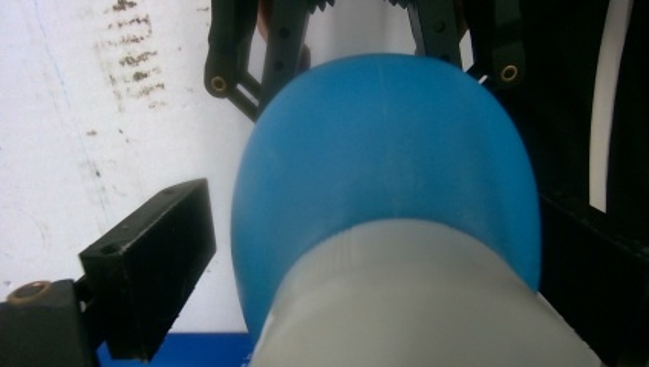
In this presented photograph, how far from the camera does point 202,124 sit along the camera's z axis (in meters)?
0.241

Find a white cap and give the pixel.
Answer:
[429, 306]

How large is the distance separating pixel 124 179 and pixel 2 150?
9.8cm

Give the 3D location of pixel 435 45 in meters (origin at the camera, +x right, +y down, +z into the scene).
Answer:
(0.035, -0.043, 0.104)

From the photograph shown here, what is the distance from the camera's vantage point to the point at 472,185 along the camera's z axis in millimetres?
64

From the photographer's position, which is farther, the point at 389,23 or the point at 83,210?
the point at 83,210

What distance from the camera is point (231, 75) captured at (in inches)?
4.41

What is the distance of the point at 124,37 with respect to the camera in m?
0.227

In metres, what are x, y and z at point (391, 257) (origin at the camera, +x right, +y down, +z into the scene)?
(0.010, 0.011, 0.049)

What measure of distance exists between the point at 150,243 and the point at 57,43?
24.3cm

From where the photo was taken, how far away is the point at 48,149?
25.5 centimetres

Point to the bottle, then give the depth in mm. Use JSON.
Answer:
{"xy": [381, 161], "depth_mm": 62}

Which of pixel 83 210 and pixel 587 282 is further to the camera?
pixel 83 210

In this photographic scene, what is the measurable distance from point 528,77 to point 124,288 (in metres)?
0.342

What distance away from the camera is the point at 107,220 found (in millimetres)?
270

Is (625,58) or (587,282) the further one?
(625,58)

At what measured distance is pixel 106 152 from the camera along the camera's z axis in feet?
0.829

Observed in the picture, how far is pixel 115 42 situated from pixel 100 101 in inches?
1.76

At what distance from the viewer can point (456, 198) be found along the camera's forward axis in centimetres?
6.2
